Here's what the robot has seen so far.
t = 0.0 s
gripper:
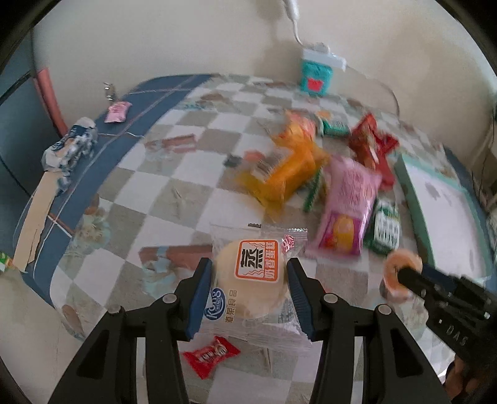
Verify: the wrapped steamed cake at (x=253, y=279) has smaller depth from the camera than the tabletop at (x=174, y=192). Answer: yes
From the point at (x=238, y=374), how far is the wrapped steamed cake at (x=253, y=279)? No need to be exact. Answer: 104 millimeters
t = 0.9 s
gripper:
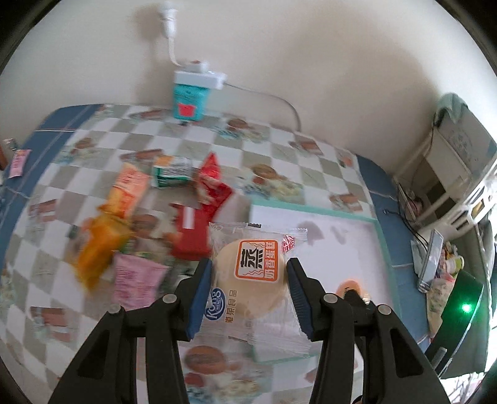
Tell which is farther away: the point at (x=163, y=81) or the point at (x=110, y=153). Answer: the point at (x=163, y=81)
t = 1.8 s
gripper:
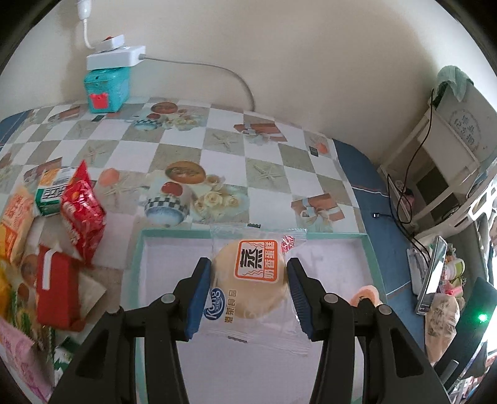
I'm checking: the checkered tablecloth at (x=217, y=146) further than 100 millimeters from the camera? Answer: yes
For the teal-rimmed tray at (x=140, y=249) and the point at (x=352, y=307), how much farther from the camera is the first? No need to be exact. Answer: 77 millimeters
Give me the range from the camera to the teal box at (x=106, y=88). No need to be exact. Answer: 206 millimeters
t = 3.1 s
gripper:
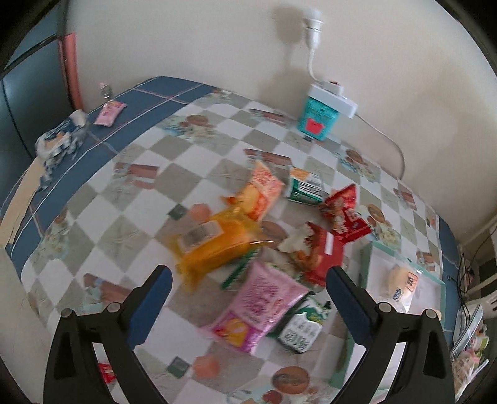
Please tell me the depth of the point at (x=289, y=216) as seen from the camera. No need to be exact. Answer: 288 millimeters
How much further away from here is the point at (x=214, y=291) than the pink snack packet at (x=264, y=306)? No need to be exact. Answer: 46 millimeters
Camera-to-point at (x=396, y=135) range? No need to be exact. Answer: 358 millimeters
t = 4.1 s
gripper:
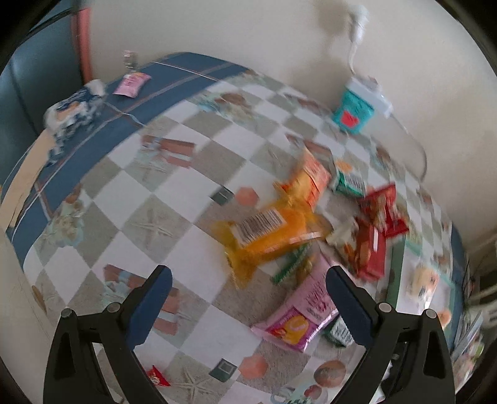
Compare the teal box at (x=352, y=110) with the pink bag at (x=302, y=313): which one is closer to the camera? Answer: the pink bag
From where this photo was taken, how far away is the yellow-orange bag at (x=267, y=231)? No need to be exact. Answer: 177 millimeters
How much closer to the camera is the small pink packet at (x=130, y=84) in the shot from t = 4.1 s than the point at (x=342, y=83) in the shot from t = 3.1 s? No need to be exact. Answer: 62 millimeters
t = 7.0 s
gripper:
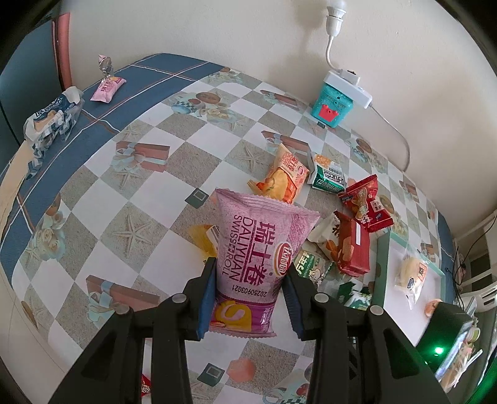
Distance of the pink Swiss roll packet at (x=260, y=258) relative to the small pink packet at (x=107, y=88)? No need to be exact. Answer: 438 millimeters
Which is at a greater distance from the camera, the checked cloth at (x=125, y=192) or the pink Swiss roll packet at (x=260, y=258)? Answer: the checked cloth
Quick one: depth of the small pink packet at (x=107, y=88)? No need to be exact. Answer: 248 millimeters
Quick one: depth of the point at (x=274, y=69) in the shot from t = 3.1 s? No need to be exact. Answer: 393 millimeters
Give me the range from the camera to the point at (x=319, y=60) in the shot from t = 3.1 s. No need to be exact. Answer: 320 millimeters
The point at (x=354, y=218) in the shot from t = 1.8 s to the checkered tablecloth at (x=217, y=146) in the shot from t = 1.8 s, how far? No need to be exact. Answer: 259 millimeters
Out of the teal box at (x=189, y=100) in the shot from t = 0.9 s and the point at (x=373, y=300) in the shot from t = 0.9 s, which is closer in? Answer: the point at (x=373, y=300) in the shot from t = 0.9 s
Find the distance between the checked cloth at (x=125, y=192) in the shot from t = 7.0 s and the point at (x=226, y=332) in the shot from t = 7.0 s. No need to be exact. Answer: 203 millimeters
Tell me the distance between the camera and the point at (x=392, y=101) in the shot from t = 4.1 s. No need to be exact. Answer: 306 millimeters
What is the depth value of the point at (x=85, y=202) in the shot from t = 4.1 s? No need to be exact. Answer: 187 millimeters
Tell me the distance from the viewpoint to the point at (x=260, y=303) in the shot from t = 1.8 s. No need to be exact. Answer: 102 millimeters
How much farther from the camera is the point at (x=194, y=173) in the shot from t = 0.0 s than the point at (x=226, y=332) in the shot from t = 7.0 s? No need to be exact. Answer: 152 millimeters
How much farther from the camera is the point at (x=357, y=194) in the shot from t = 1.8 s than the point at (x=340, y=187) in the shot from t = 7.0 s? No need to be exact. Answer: 71 millimeters
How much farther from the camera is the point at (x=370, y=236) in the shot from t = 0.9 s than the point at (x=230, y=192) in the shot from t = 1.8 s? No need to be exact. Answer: 116 millimeters
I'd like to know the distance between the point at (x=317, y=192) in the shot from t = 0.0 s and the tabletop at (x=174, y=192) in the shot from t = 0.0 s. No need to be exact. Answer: 177 millimeters
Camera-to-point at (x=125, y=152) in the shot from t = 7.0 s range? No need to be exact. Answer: 230 millimeters
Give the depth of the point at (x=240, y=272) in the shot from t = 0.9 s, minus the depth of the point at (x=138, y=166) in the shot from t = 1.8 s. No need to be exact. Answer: -108 millimeters
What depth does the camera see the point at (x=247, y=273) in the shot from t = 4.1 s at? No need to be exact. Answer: 188 millimeters
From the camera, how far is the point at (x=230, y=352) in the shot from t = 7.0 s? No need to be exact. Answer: 158 millimeters
